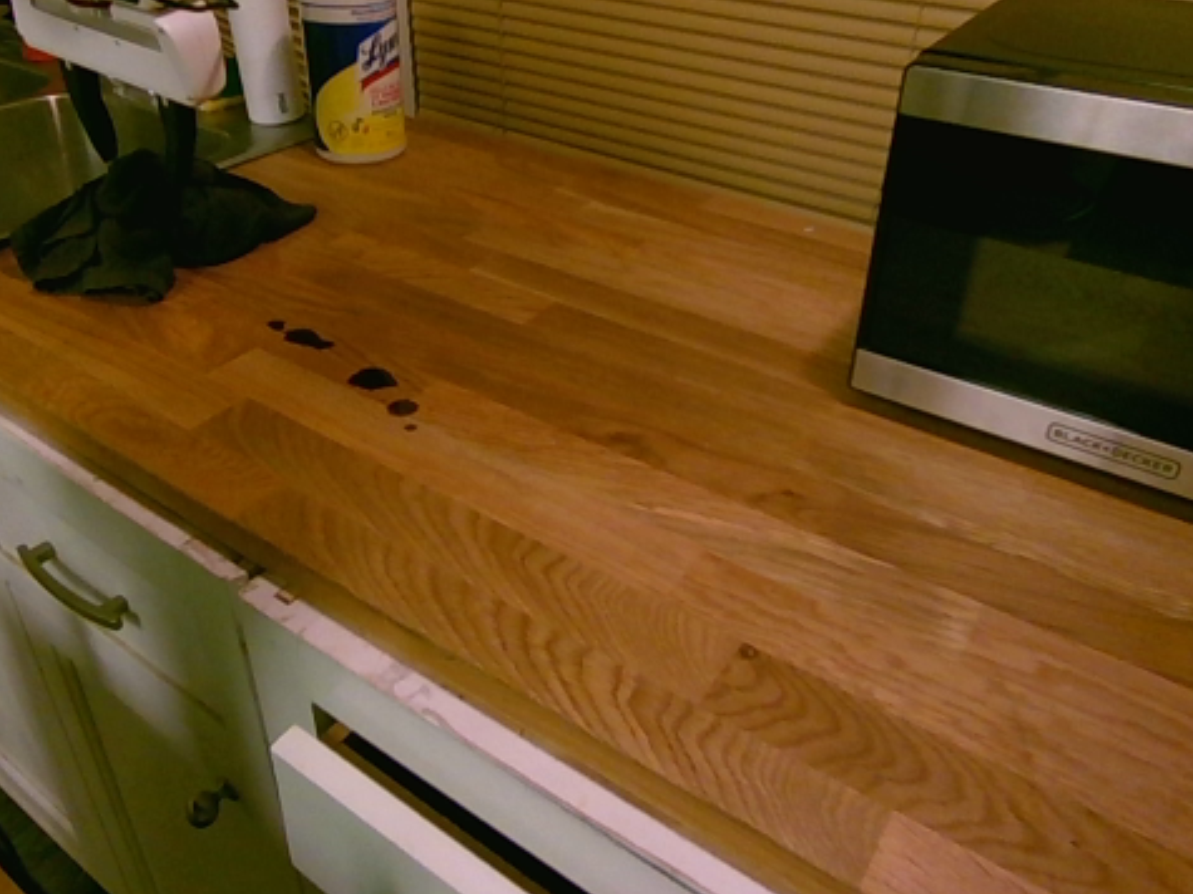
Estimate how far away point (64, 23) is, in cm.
79.7
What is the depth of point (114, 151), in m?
0.89
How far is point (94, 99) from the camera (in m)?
0.85
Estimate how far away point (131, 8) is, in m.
0.73
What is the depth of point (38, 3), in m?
0.80
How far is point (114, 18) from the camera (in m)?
0.77
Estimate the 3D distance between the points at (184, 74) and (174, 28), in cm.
3.4
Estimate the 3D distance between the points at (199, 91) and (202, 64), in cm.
2.1
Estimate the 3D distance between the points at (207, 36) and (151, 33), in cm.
4.1
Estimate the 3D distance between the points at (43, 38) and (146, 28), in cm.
13.0
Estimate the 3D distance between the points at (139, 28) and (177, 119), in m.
0.08
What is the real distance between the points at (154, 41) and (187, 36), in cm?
3.5
